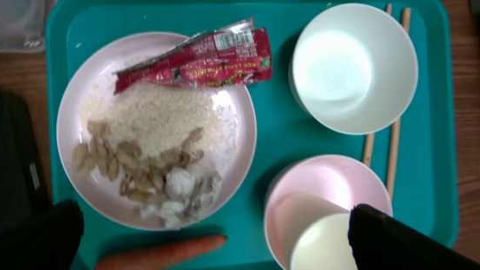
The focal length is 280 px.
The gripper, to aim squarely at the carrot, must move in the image down.
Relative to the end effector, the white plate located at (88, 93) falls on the left.
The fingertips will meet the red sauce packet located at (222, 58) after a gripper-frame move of 0.5 cm to the right, 1.0 cm up and 16.6 cm forward.
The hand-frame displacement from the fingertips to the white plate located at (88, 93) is 12.3 cm to the left, 2.8 cm down and 18.1 cm forward.
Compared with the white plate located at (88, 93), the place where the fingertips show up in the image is lower.
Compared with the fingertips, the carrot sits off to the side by 5.4 cm to the left.
